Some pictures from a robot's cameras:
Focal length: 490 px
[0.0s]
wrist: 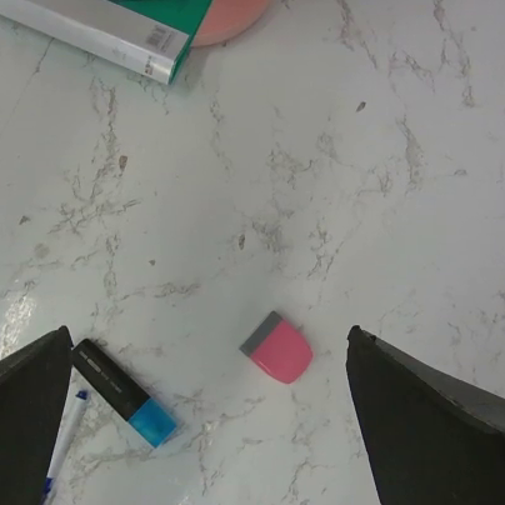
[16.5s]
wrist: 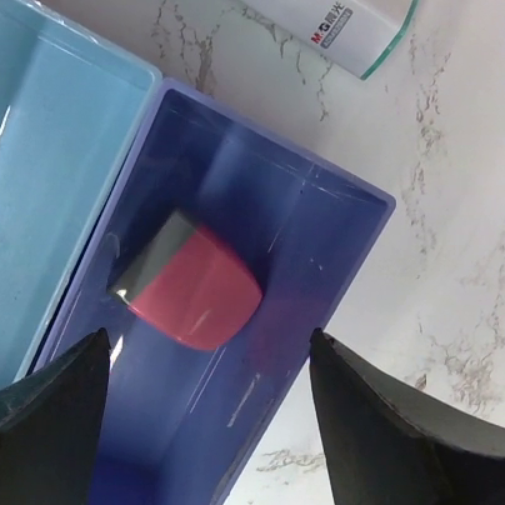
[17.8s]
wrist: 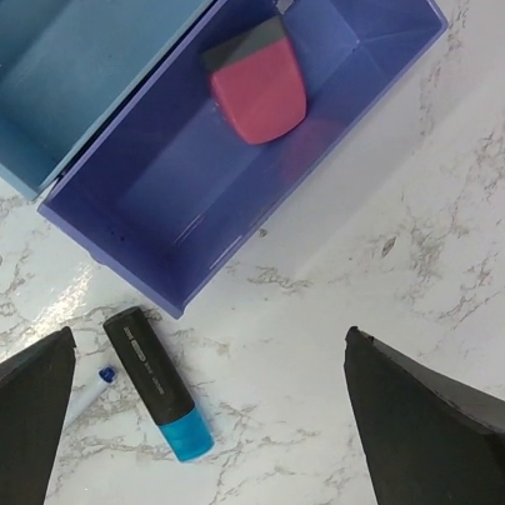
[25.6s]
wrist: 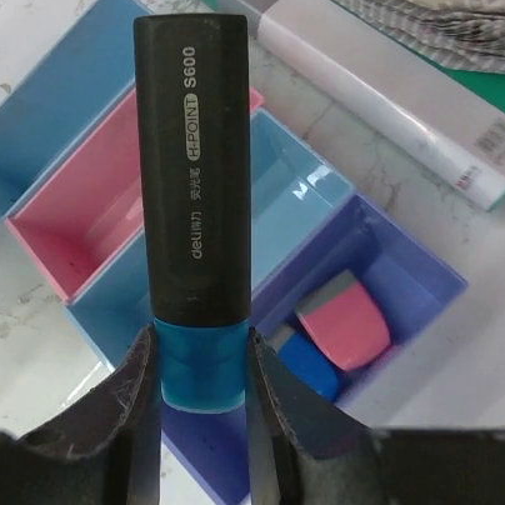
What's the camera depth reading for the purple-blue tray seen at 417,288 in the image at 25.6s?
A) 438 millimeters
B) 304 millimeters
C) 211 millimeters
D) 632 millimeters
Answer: B) 304 millimeters
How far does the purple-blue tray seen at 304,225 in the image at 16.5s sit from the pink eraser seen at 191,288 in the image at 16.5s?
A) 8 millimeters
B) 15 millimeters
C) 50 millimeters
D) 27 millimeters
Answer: C) 50 millimeters
